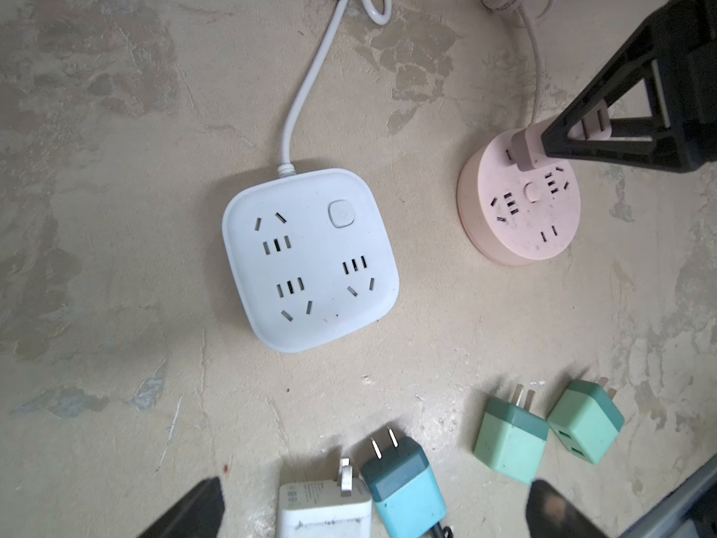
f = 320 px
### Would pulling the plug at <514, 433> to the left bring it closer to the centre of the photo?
yes

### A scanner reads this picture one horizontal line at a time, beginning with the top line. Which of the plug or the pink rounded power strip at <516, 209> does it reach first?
the pink rounded power strip

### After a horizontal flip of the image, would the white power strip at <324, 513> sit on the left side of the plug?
no

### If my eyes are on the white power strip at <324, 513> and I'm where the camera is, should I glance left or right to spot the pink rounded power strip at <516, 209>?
right

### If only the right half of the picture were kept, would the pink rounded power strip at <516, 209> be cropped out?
no

